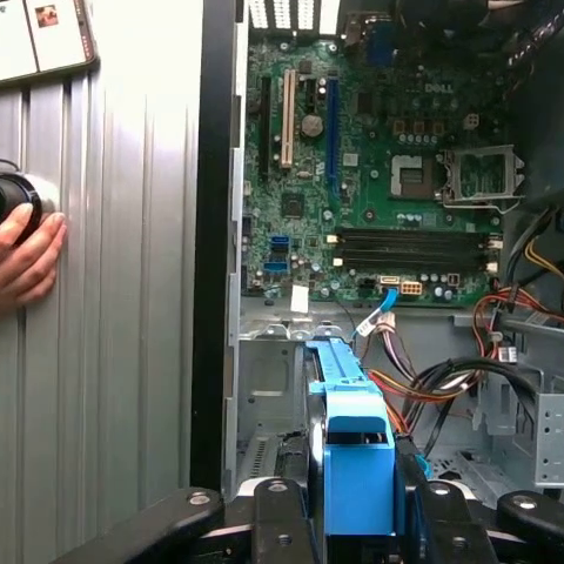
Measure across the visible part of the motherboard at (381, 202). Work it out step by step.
Real size ≈ 23.9 cm
Edges: (378, 299), (387, 29)
Apparent size = √((387 − 378)² + (299 − 29)²) = 270 px
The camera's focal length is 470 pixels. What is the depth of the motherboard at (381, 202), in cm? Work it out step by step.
Distance from the camera = focal length × real size ÷ apparent size = 470 × 23.9 ÷ 270 = 41.6 cm
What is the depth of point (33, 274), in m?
0.42
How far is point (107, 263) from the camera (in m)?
0.45
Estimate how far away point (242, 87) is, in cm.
28.0
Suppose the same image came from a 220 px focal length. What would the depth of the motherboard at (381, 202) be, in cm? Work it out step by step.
Distance from the camera = focal length × real size ÷ apparent size = 220 × 23.9 ÷ 270 = 19.5 cm
